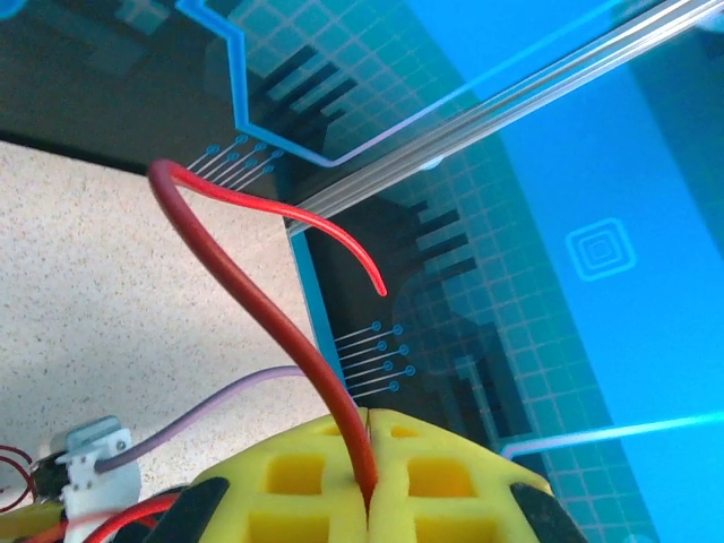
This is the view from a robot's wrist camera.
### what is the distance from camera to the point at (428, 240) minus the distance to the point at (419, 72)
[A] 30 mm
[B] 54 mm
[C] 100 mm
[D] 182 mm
D

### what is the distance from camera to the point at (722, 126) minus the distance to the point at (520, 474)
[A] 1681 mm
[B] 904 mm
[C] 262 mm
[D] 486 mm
D

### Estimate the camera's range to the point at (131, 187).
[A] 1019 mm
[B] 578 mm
B

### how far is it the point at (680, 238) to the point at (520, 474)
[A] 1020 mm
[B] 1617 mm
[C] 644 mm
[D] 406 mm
C

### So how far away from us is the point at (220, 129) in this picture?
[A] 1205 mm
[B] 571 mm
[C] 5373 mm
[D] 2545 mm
B

